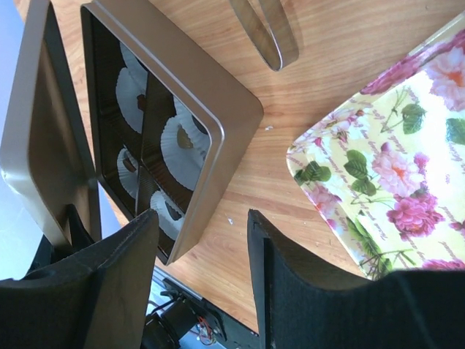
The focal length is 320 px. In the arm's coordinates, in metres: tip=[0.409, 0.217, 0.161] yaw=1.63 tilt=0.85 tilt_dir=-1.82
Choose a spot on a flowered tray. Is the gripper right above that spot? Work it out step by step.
Flowered tray: at (406, 161)
Where the gripper would land: (344, 126)
Gap right in the image ~ 0.045 m
Gap up in the image ~ -0.008 m
Image right, in the arm's axes = (cos(yaw), sin(yaw)) = (cos(1.63), sin(1.63)) = (-0.059, 0.998)
Image up, in the arm's axes = (-sin(yaw), cos(yaw)) = (-0.998, -0.059)
Move = gap right * image right + gap up * image up = 0.045 * (-0.059, 0.998) + (-0.008) * (-0.998, -0.059) = (0.005, 0.045) m
Goal = tip + move = (0.409, 0.217) + (0.005, 0.045) = (0.414, 0.262) m
Length of the move = sqrt(0.005**2 + 0.045**2) = 0.045 m
Lined up (within 0.02 m)? 0.045 >= 0.02, so no
